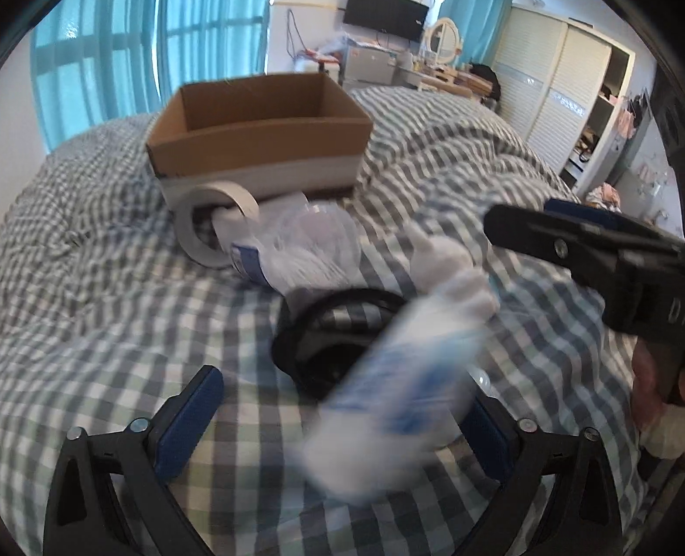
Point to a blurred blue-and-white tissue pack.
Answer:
(396, 386)

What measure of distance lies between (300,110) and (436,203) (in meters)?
0.271

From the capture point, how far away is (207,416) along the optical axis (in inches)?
3.21

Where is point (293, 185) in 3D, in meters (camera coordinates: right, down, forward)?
(-0.050, -0.097, 0.266)

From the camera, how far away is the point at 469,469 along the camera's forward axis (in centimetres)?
8.7

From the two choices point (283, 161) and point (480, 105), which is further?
point (480, 105)

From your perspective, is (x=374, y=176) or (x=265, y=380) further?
(x=374, y=176)

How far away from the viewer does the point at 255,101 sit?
12.55 inches

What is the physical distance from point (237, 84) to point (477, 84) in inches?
97.37

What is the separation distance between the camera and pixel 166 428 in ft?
0.188

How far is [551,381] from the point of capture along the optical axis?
0.102 meters

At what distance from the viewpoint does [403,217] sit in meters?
0.262

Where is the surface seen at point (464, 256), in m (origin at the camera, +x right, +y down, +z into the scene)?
(0.069, -0.013, 0.140)

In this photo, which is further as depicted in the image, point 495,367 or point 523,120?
point 523,120

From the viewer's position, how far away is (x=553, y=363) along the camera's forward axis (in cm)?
10.9

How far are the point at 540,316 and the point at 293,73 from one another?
41.1 cm

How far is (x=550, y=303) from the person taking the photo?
136mm

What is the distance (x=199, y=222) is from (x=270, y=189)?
0.087m
